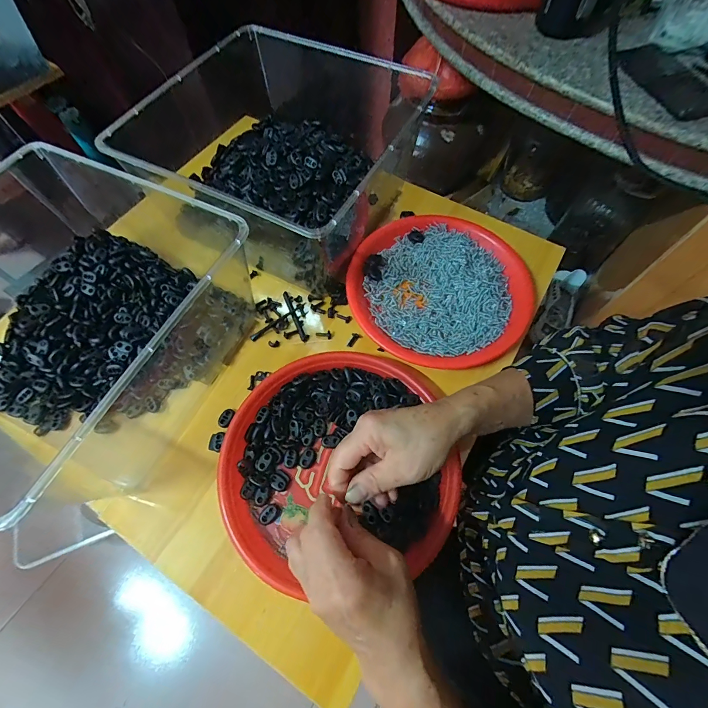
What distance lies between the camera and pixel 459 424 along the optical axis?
0.275 m

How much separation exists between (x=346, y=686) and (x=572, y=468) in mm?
271

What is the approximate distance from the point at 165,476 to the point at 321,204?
0.374m

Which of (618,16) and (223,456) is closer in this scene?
(223,456)

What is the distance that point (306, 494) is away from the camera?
0.366m

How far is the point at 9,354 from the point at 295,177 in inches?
16.13

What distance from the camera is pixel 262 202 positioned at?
1.497ft

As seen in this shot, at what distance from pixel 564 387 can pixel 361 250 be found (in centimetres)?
29.4

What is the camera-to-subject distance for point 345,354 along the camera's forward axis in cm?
40.5

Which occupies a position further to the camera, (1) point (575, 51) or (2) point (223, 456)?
(1) point (575, 51)

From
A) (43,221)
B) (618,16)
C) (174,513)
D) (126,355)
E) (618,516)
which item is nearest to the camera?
(618,516)

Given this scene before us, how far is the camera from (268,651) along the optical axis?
31.4 cm

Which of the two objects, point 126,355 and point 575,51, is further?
point 575,51

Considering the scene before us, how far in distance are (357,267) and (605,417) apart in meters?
0.321

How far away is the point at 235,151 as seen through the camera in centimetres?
50.7

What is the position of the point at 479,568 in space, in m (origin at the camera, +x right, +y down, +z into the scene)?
(0.122, 0.208, 0.340)

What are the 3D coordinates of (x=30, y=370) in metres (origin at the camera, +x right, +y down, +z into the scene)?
(-0.381, 0.020, 0.415)

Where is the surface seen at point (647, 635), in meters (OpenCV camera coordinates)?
(0.151, 0.145, 0.182)

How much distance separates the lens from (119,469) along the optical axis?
1.251 ft

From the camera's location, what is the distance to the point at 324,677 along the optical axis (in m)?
0.309

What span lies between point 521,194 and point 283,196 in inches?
42.32

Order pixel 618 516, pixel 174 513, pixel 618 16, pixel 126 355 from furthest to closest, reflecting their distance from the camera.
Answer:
1. pixel 618 16
2. pixel 126 355
3. pixel 174 513
4. pixel 618 516

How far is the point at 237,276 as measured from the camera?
0.465 m
